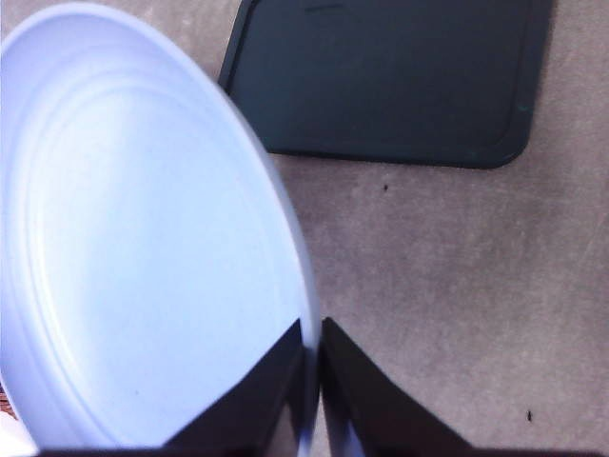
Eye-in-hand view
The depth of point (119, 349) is 18.8 centimetres.
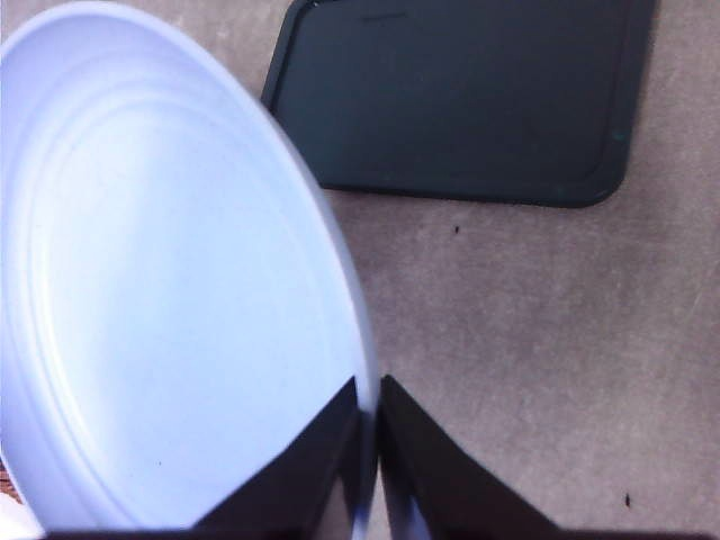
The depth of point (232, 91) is 10.9 centimetres.
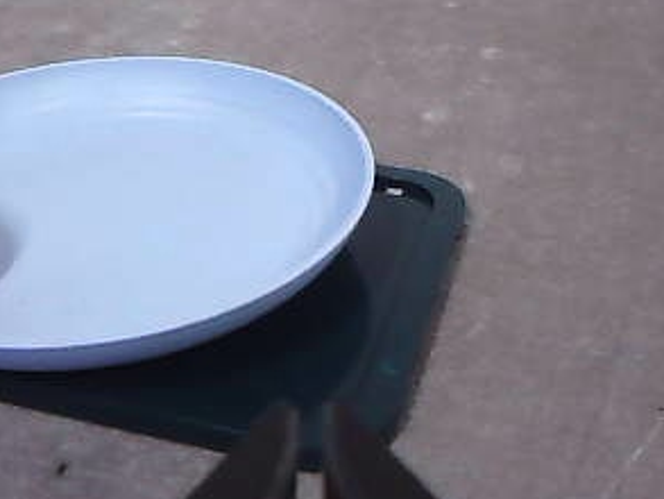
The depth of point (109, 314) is 33.5 centimetres.
